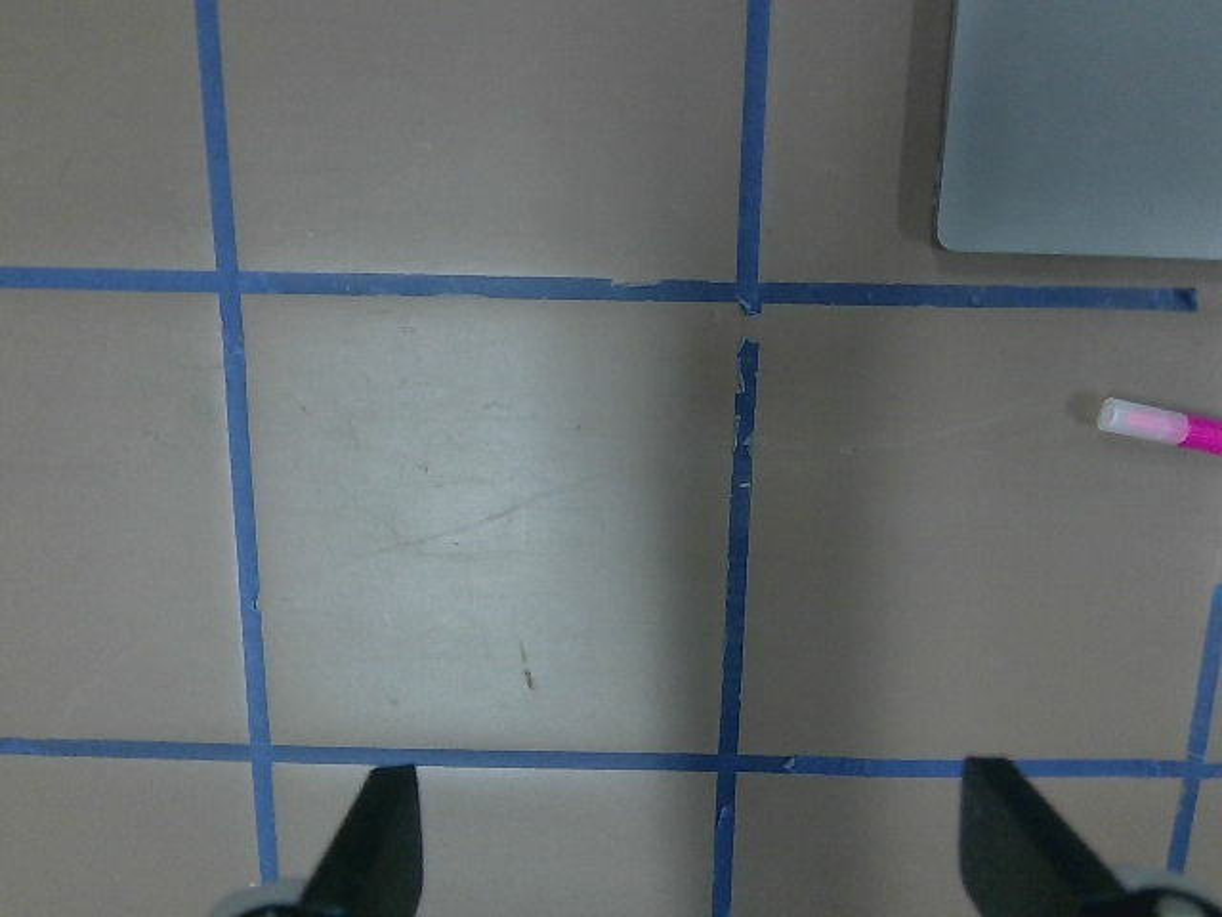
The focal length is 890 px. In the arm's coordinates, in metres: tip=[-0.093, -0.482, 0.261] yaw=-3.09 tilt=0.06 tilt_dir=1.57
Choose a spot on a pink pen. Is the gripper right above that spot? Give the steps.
Pink pen: pixel (1127, 419)
Going straight down, the gripper lands at: (647, 485)
Error right in the picture ≈ 0.223 m
Error up in the picture ≈ 0.030 m
Picture right, in the arm's axes = (cos(yaw), sin(yaw)) = (cos(-3.09), sin(-3.09)) = (-0.999, -0.052)
Picture up, in the arm's axes = (-sin(yaw), cos(yaw)) = (0.052, -0.999)
Move = error right × picture right + error up × picture up = 0.223 × (-0.999, -0.052) + 0.030 × (0.052, -0.999) = (-0.221, -0.042) m
New position = tip + move = (-0.093, -0.482) + (-0.221, -0.042) = (-0.314, -0.524) m
Distance to move = √((-0.221)² + (-0.042)²) = 0.225 m
Lined up (within 0.02 m)? 0.225 ≥ 0.02, so no
